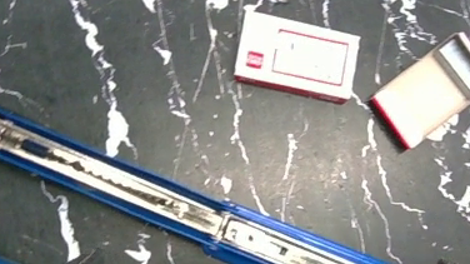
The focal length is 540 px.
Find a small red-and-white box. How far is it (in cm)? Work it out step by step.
Position in the image: (296, 56)
Edges: (239, 44), (354, 70)
Size in the image = √((354 - 239)² + (70 - 44)²) = 118 px
True size ≈ 6.9 cm
Distance from the camera = focal length × true size / size in the image = 540 × 6.9 / 118 = 31.6 cm
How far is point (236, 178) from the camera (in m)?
0.313
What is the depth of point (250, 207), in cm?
31.3
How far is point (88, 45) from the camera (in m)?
0.307
